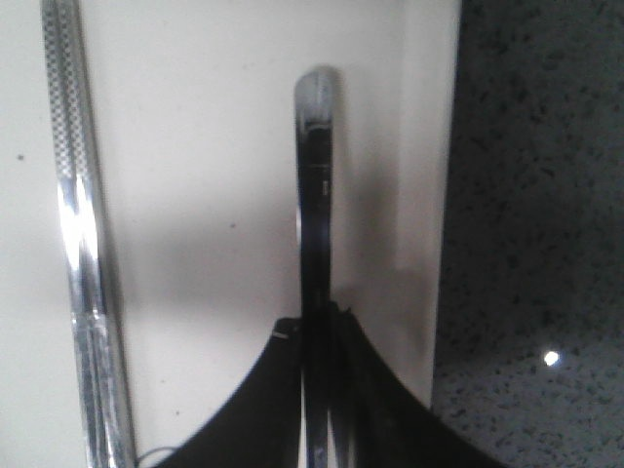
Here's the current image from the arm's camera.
**Quick one: point (202, 96) or point (256, 409), which is farther out from the camera? Reply in plain English.**
Of point (256, 409) and point (202, 96), the one with the larger depth is point (202, 96).

**Quick one: the chopsticks located at (79, 243) or point (439, 429), which is farther out from the camera? Reply in plain English.**
Of point (439, 429) and the chopsticks located at (79, 243), the one with the larger depth is the chopsticks located at (79, 243).

**Quick one: point (313, 261) or point (506, 437), which is farther out from the camera? Reply in plain English.**
Of point (506, 437) and point (313, 261), the one with the larger depth is point (506, 437).

**Give the depth of point (591, 285) relative to the camera. Report lengths in cm. Reply in plain English.**
Seen from the camera, point (591, 285) lies at a depth of 13.0 centimeters.

**Point (487, 329) — depth (cm)? Reply in plain English.**
Seen from the camera, point (487, 329) lies at a depth of 13.4 centimeters.

**Please give distance of the chopsticks located at (79, 243) from point (506, 437). Report lengths in cm. Reply in plain English.**
The chopsticks located at (79, 243) and point (506, 437) sit about 13.3 centimeters from each other.

